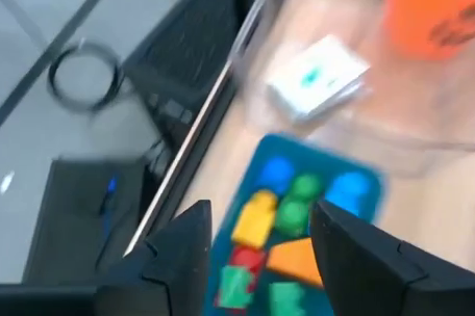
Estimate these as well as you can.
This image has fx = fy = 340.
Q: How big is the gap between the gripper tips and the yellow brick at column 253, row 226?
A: 23.5 centimetres in a straight line.
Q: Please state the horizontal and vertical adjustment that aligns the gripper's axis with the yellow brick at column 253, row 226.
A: It's 1.5 centimetres to the right and 13.0 centimetres down.
